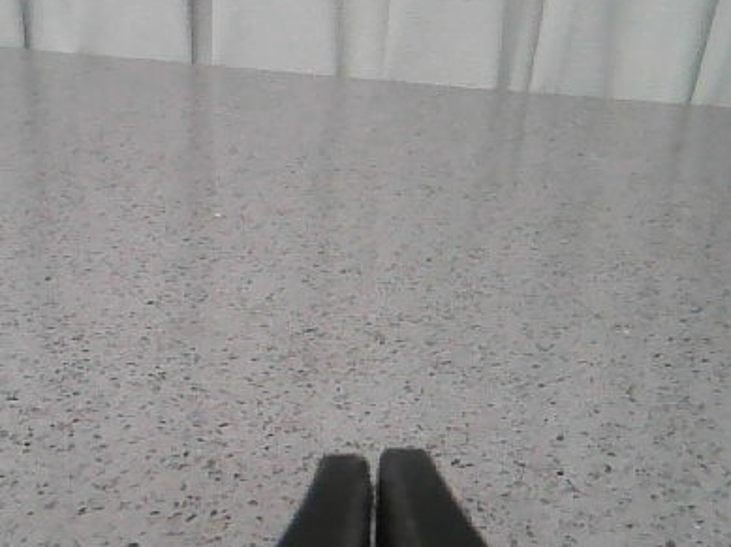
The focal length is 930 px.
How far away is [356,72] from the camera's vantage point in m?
0.74

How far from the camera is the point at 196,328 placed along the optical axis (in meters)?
0.35

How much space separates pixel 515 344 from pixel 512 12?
0.43 meters

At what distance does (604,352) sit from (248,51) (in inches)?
18.21

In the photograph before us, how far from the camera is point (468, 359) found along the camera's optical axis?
0.35 meters

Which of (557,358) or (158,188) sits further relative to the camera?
(158,188)

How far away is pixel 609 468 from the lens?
292 millimetres

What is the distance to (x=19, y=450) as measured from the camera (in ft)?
0.91

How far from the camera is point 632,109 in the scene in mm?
708

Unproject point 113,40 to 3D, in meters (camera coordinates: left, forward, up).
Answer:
(0.196, 0.732, 0.181)

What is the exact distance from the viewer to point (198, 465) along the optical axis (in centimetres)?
27.7

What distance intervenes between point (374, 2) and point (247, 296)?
40.9 cm

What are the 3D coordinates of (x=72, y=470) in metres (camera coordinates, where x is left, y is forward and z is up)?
(0.085, 0.271, -0.058)

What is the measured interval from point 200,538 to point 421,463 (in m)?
0.15

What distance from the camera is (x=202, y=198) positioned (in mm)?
479

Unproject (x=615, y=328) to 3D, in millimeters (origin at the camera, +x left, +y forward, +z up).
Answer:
(-102, 381, -22)

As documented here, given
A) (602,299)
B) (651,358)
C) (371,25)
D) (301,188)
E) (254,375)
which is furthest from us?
(371,25)

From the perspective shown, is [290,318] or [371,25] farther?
[371,25]

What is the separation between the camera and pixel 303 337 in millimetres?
354

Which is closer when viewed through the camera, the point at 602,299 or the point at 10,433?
the point at 10,433

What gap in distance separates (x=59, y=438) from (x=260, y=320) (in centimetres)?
9.9

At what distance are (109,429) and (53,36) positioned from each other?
52.6 cm

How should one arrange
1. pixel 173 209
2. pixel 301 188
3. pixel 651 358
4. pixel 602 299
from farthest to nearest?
pixel 301 188 > pixel 173 209 > pixel 602 299 > pixel 651 358
